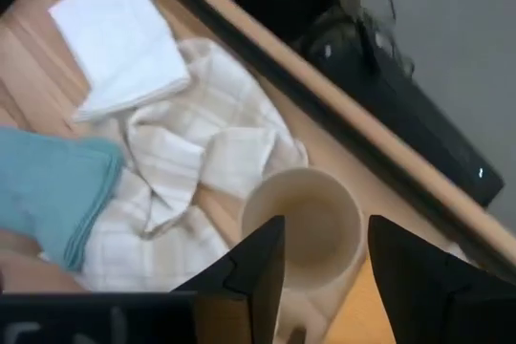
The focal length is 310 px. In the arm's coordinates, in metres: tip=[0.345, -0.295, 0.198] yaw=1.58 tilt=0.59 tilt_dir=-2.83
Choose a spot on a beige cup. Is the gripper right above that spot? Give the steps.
Beige cup: pixel (304, 234)
Where the gripper would land: (349, 233)
Gap right in the picture: about -0.033 m
Gap up in the picture: about -0.001 m
Picture right, in the arm's axes = (cos(yaw), sin(yaw)) = (cos(1.58), sin(1.58)) = (-0.009, 1.000)
Picture up, in the arm's axes = (-sin(yaw), cos(yaw)) = (-1.000, -0.009)
Move = gap right * picture right + gap up * picture up = -0.033 * (-0.009, 1.000) + (-0.001) * (-1.000, -0.009) = (0.001, -0.033) m
New position = tip + move = (0.345, -0.295) + (0.001, -0.033) = (0.346, -0.328) m
Distance to move = sqrt(0.001^2 + (-0.033)^2) = 0.033 m
Lined up (within 0.02 m)? 0.033 >= 0.02, so no
